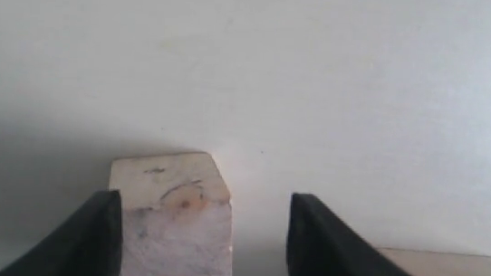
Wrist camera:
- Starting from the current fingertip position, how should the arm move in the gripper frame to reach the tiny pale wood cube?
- The fingertips need to go 11 mm to the left, 26 mm down and 15 mm forward.
